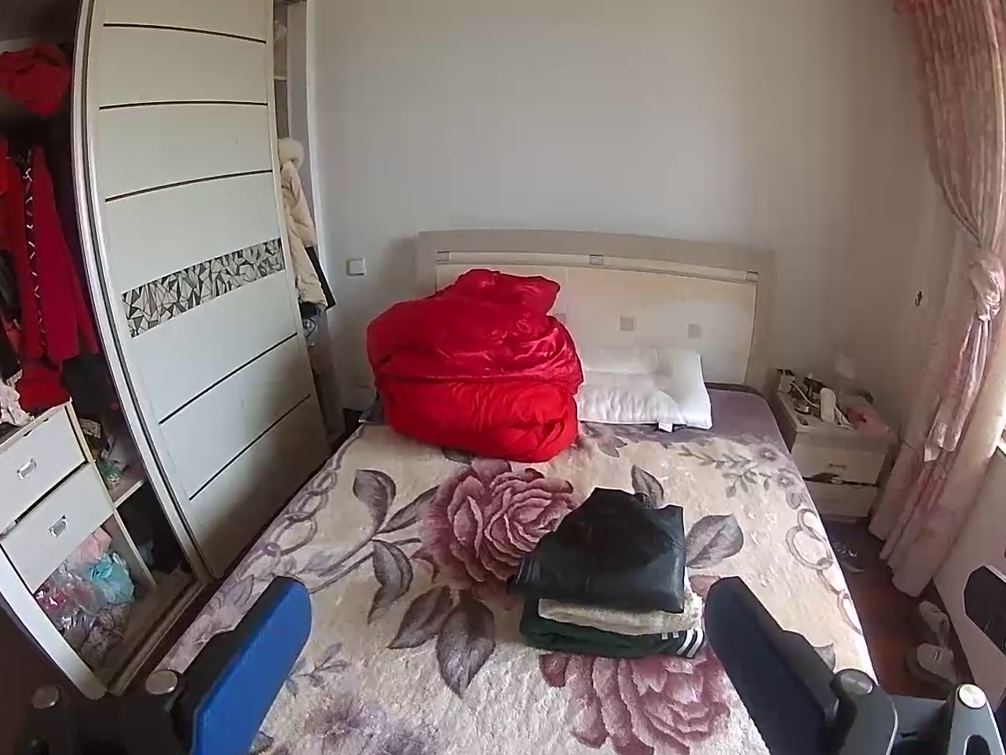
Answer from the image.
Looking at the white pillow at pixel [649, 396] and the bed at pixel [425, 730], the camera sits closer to the bed.
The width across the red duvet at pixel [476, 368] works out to 59.3 centimeters.
